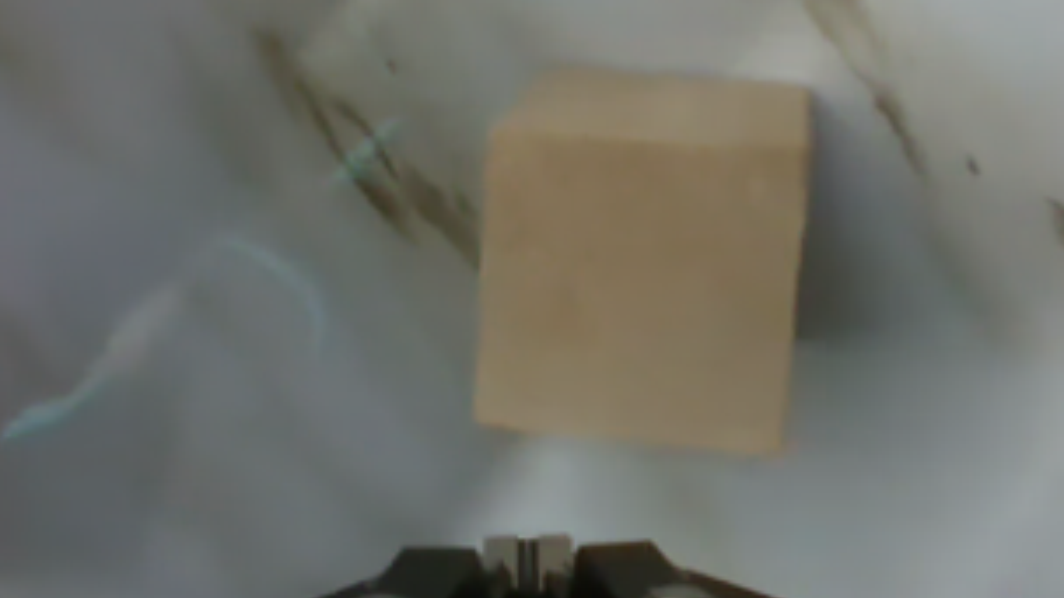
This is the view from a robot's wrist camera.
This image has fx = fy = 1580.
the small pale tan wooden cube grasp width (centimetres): 5.7
